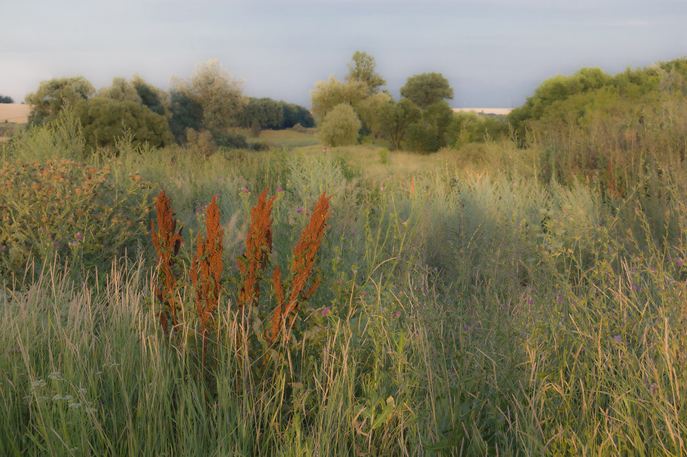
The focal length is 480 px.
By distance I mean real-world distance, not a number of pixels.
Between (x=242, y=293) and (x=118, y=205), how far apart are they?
2.37 m

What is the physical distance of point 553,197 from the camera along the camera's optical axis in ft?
18.7

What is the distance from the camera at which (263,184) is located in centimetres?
762

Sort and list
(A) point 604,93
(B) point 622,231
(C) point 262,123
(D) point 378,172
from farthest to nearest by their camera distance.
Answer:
(C) point 262,123, (A) point 604,93, (D) point 378,172, (B) point 622,231

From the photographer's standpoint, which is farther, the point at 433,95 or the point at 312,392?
the point at 433,95

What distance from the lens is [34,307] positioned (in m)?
2.57

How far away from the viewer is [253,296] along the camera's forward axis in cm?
206

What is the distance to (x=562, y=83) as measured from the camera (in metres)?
31.2

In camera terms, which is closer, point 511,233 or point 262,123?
point 511,233

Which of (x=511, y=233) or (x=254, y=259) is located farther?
(x=511, y=233)

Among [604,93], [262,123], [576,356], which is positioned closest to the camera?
[576,356]

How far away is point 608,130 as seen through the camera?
713 centimetres

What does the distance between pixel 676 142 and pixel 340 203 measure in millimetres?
4668

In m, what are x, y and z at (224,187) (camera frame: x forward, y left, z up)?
(6.16, 1.54, 0.53)

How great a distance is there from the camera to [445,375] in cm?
189

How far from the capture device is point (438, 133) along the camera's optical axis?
31.0m

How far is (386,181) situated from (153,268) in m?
3.27

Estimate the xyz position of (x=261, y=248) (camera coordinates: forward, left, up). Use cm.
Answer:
(194, 33, -8)

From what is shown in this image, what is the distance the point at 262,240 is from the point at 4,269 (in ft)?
9.64

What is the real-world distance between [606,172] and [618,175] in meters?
0.22

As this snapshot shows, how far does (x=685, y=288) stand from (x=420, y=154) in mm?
26187

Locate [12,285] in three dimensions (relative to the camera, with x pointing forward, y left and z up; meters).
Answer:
(3.64, 2.53, -0.43)

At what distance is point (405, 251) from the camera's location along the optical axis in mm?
3816
